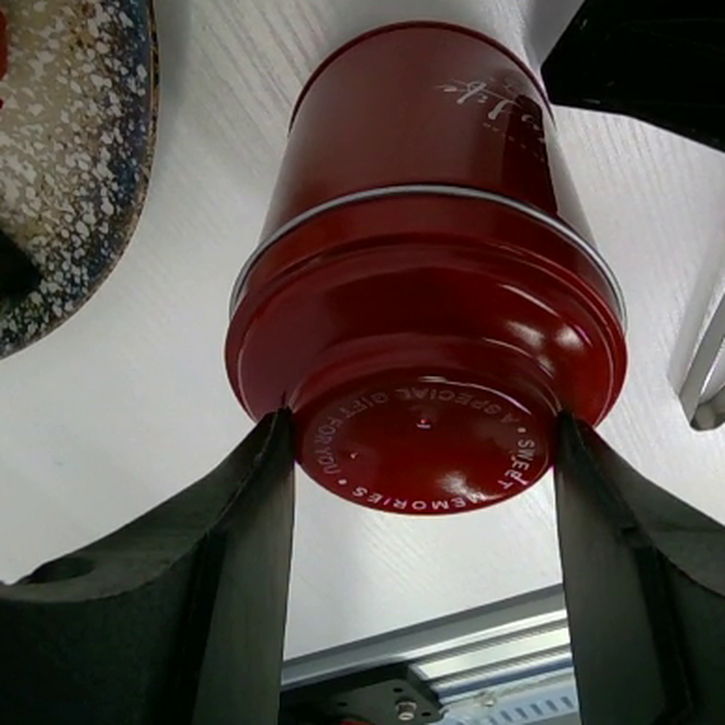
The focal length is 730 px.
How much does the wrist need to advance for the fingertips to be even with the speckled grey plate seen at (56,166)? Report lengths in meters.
Approximately 0.101 m.

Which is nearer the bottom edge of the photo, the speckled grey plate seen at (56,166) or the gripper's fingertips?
The gripper's fingertips.

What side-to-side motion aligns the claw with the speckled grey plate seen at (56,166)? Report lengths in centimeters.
Left by 11.8 cm.

